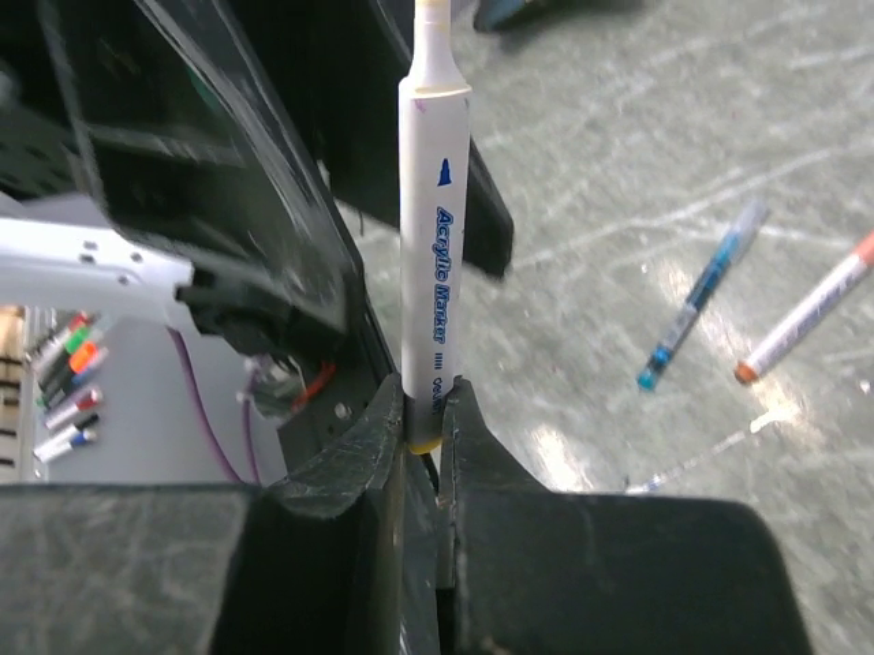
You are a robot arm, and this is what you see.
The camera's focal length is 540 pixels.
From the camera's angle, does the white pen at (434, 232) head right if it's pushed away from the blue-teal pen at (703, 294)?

no

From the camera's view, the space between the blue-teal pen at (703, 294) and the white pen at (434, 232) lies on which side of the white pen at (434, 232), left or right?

right

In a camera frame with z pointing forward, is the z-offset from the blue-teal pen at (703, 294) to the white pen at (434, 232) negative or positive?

negative

